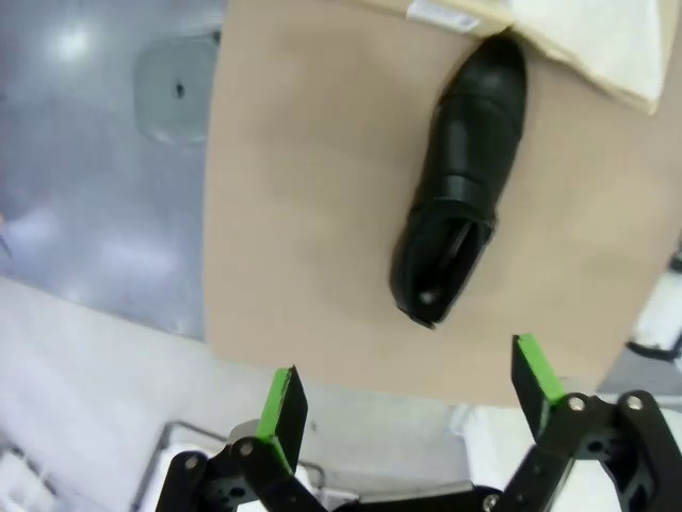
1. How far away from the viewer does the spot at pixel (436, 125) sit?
32.0 cm.
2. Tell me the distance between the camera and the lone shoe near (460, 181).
29.4 cm.
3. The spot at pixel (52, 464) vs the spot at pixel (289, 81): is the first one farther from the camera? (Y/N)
Y.
